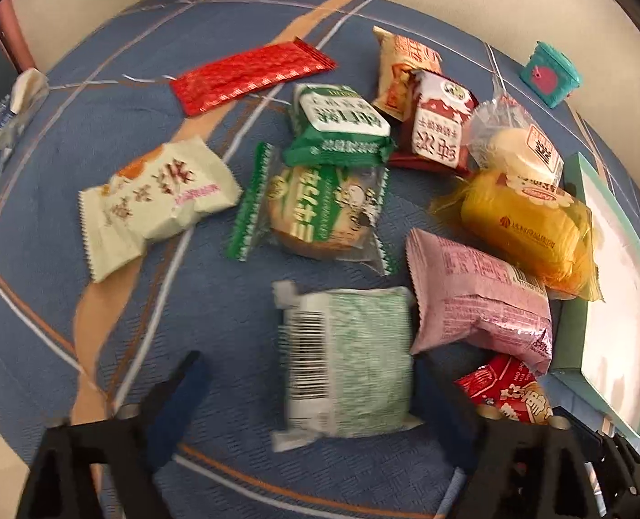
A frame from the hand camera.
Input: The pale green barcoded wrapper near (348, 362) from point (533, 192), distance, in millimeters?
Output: 113 mm.
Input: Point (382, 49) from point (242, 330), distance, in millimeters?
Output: 211 mm.
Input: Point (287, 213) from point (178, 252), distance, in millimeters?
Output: 59 mm.
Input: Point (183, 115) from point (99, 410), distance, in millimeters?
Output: 187 mm.
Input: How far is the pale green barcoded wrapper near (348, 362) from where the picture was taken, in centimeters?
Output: 9.1 cm.
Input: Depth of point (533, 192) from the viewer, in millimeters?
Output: 99 mm.
